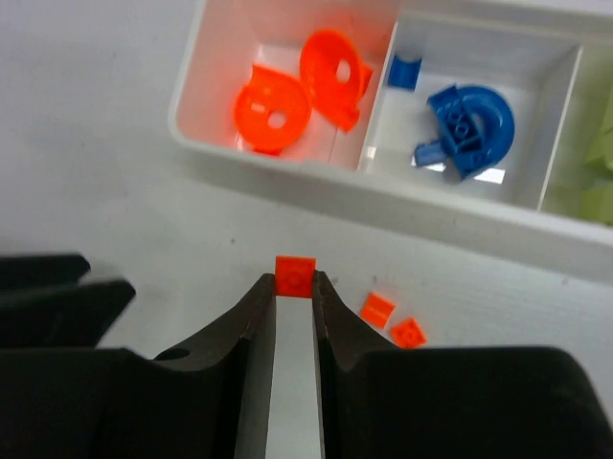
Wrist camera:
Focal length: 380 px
Q1. As the image shows it, is the small orange brick @ (377, 308) left or right of the orange rounded lego @ (273, 93)?
a. right
b. left
A1. a.

Q2. Looking from the small orange brick @ (377, 308) in the image, is the orange rounded lego @ (273, 93) up or down?
a. up
b. down
A2. a.

